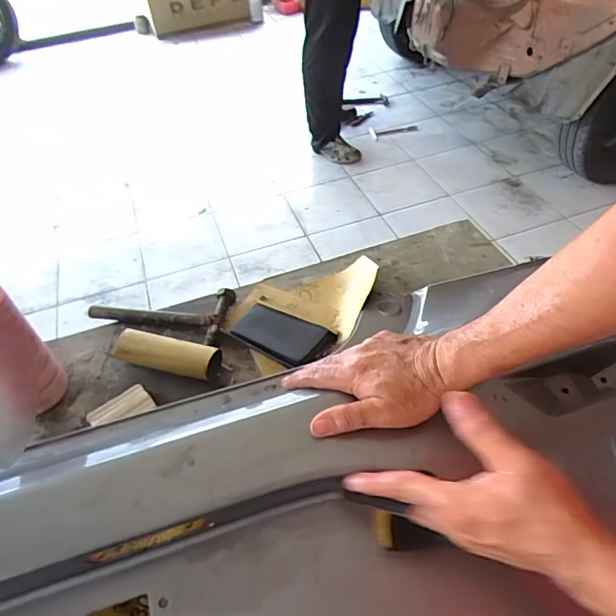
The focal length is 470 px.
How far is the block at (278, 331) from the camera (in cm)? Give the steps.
Edges: (245, 314), (322, 356)
Real size across the line of sight ≈ 12.0 cm
Size in the image = √((322 − 245)² + (356 − 314)²) = 88 px
Depth = focal length × real size / size in the image = 470 × 12.0 / 88 = 64.1 cm
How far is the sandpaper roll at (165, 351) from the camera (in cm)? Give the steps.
Edges: (113, 342), (221, 367)
Real size across the line of sight ≈ 14.6 cm
Size in the image = √((221 − 113)² + (367 − 342)²) = 111 px
Depth = focal length × real size / size in the image = 470 × 14.6 / 111 = 61.8 cm
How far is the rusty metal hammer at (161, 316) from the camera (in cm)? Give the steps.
Edges: (87, 315), (236, 296)
Real size across the line of sight ≈ 22.4 cm
Size in the image = √((236 − 87)² + (315 − 296)²) = 150 px
Depth = focal length × real size / size in the image = 470 × 22.4 / 150 = 70.2 cm
